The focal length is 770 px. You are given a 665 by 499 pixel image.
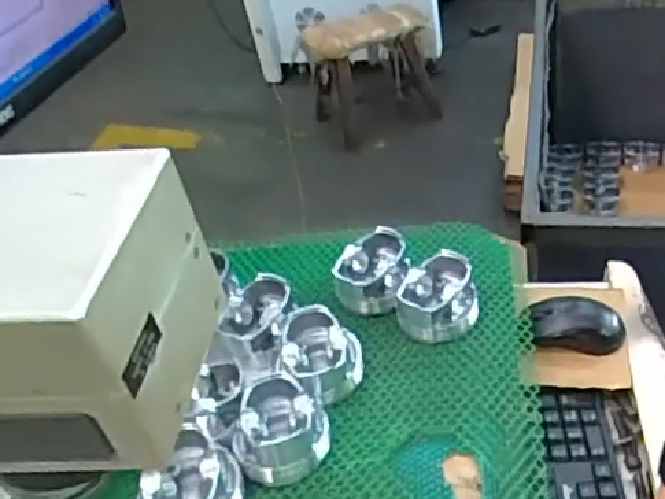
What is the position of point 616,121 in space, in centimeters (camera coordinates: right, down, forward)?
(61.6, -27.7, 156.9)

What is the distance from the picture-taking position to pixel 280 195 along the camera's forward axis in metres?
2.32

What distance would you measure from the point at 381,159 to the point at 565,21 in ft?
2.99

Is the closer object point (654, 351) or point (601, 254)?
point (654, 351)

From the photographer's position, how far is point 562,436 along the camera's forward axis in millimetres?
730

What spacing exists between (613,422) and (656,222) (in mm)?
318

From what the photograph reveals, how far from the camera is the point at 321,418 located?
709mm

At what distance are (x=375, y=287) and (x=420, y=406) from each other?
136 mm

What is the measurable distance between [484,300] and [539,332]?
0.07 m

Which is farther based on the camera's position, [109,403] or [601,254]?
[601,254]

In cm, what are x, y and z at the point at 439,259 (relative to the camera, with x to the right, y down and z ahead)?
(11.2, 1.1, 78.3)

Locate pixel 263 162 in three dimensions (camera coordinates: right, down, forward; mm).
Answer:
(-193, -265, 2363)

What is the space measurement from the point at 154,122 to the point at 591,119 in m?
1.40

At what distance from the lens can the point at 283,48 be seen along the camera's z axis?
2.52 m

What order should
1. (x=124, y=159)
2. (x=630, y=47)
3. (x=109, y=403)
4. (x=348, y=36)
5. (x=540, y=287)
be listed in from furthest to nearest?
(x=348, y=36) → (x=630, y=47) → (x=540, y=287) → (x=124, y=159) → (x=109, y=403)

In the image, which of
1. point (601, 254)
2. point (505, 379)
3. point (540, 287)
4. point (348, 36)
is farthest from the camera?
point (348, 36)

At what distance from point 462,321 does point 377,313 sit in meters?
0.09

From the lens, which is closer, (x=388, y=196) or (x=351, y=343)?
(x=351, y=343)

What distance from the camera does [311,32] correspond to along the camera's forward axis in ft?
7.01

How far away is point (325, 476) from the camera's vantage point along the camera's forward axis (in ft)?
2.18

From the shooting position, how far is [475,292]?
782 millimetres

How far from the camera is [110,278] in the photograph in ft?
0.99

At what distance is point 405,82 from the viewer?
2.34 metres
